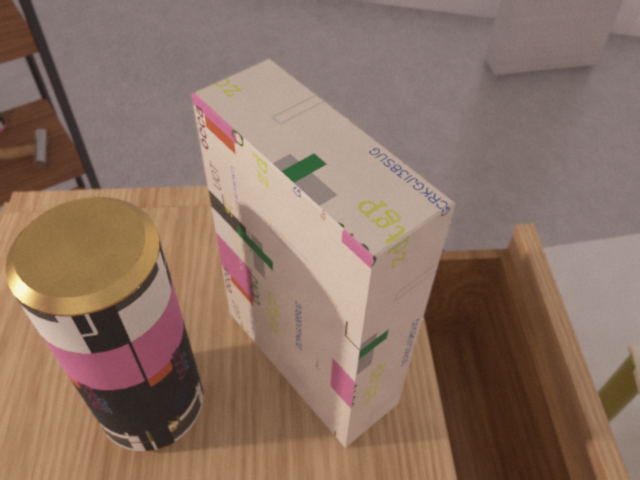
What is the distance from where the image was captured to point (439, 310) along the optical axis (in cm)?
49.4

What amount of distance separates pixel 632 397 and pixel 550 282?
24.5cm

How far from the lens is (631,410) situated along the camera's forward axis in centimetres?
67.8

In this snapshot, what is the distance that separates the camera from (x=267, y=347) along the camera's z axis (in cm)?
32.6

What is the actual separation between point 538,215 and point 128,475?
164.7 centimetres

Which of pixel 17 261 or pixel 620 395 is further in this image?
pixel 620 395

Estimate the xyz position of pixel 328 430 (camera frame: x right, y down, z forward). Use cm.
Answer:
(0.4, 9.7, 31.1)

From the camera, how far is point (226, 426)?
1.023ft

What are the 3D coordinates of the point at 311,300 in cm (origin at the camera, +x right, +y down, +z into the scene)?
(-0.3, 2.4, 24.1)

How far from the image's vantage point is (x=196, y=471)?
297 mm

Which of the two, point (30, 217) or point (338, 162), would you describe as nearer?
point (338, 162)

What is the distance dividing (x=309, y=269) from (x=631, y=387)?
1.465 ft

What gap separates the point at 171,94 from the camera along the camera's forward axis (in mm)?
2076

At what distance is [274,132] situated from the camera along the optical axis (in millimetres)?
218

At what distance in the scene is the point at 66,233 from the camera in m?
0.217

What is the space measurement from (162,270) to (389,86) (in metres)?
2.005

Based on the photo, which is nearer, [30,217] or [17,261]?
[17,261]

